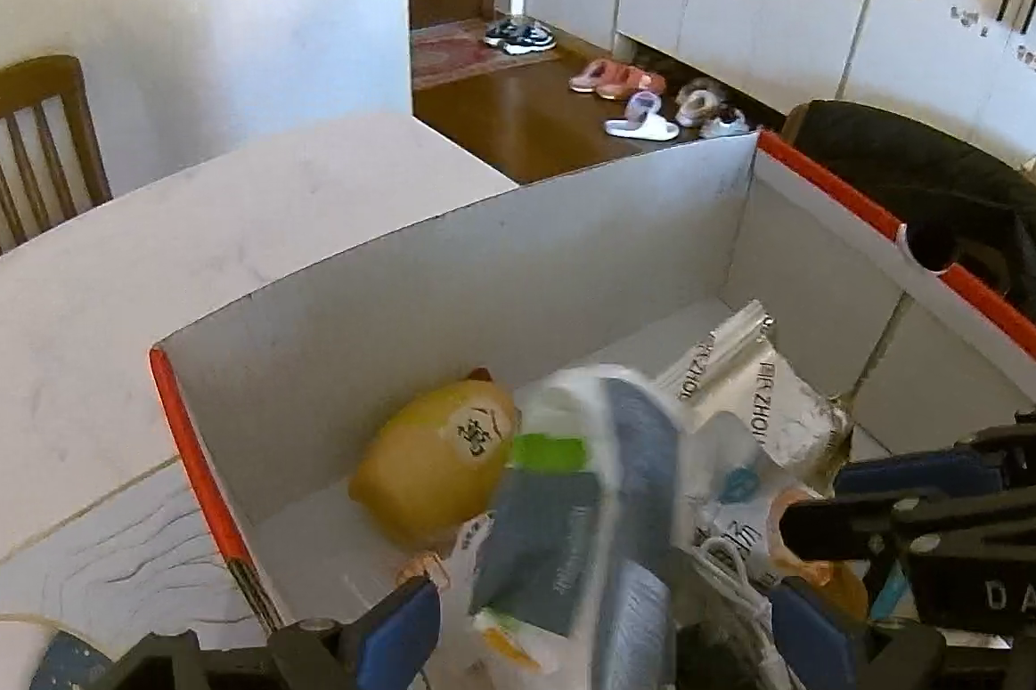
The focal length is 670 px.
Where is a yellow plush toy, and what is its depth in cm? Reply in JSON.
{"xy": [428, 459], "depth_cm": 23.1}
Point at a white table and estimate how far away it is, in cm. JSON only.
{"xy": [80, 299], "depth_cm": 32.7}
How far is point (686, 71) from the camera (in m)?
2.169
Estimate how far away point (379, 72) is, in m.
1.080
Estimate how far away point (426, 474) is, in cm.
22.9
